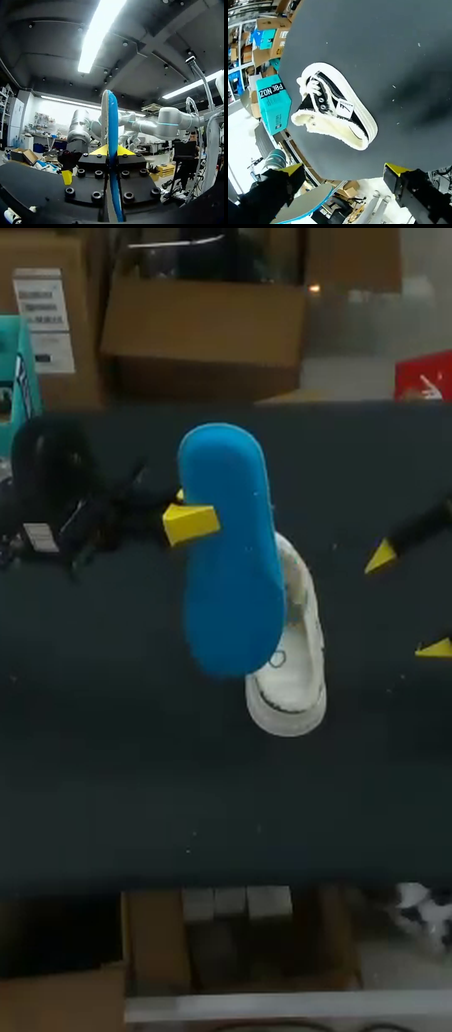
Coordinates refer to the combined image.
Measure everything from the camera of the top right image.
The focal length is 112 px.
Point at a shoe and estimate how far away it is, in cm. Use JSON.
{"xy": [333, 114], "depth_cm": 21.3}
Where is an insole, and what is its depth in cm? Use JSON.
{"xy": [299, 206], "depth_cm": 16.2}
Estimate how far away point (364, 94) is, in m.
0.24
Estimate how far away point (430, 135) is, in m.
0.17
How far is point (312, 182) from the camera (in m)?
1.25
